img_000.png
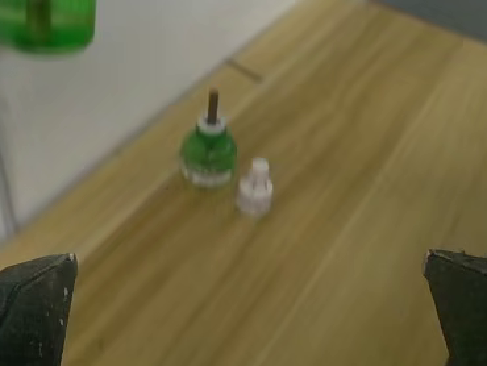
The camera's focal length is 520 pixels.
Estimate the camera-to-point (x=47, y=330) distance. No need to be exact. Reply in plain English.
Depth: 3 inches.
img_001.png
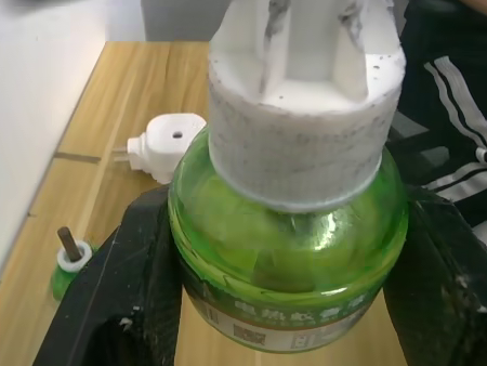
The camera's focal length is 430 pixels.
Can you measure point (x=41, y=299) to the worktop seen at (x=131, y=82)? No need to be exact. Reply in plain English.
Just about 11 inches.
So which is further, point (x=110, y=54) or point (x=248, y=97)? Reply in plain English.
Point (x=110, y=54) is the farther one.
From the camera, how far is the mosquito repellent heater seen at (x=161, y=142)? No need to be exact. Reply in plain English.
It's roughly 15 inches from the lens.
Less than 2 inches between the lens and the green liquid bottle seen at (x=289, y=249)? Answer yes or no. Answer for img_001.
no
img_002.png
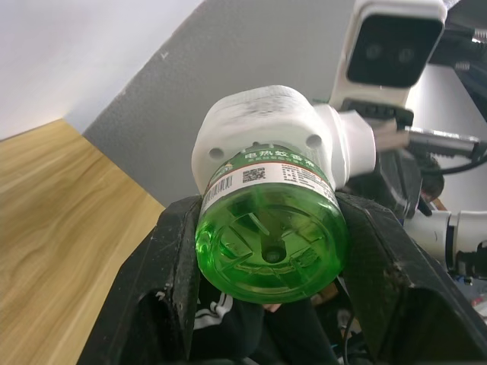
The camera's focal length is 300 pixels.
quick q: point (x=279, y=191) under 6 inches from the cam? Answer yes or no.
yes
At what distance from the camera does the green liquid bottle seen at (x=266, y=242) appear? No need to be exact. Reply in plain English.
It's 3 inches away.
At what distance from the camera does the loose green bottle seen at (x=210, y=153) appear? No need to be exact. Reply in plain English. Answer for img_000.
About 16 inches.
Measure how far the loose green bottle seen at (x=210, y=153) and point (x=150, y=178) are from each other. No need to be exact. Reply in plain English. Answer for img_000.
They're about 2 inches apart.
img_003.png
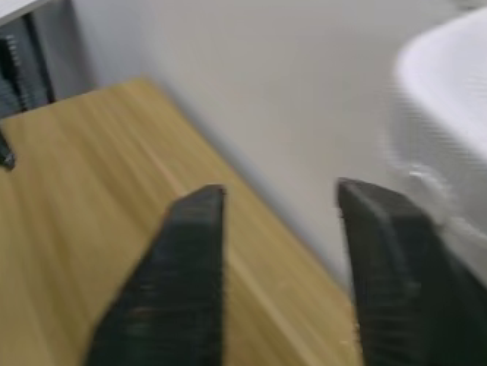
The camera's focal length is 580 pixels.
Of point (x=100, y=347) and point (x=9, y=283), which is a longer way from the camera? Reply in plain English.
Point (x=9, y=283) is deeper.
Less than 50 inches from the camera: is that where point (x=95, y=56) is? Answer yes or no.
yes
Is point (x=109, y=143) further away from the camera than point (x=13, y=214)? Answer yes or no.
yes
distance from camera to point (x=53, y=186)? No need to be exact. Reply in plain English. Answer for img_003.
Estimated at 21 inches.
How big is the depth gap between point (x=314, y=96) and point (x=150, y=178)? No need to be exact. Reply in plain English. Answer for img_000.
Around 4 inches, I think.
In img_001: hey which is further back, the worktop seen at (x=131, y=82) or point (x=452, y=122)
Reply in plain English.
Point (x=452, y=122), by depth.
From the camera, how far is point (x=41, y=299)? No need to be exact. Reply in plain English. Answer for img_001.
Around 12 inches.
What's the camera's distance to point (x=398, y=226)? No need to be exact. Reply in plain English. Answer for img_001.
Maybe 3 inches.
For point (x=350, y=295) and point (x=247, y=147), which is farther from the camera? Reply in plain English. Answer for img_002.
I'd go with point (x=247, y=147).
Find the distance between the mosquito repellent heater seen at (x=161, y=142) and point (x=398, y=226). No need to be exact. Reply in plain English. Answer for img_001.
I get 13 inches.
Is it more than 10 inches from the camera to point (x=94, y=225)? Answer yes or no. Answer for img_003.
yes
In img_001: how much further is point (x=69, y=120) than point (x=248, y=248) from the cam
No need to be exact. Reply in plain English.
The gap is 16 inches.
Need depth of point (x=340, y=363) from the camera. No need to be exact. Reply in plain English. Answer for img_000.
It's about 13 inches away.
